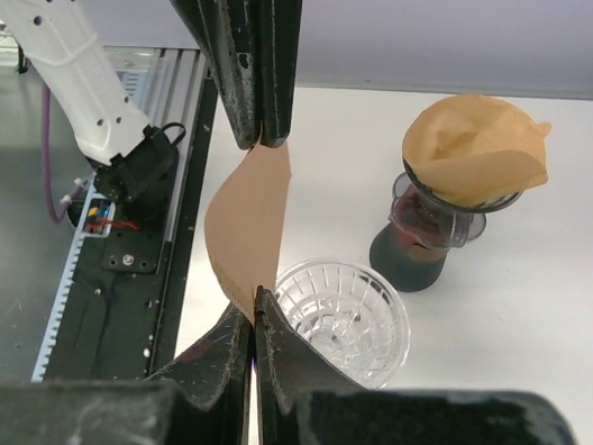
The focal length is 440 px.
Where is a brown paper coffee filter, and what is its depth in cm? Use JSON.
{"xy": [496, 165], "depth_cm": 34.1}
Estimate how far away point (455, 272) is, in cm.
55.3
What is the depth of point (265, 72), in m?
0.104
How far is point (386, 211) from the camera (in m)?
0.596
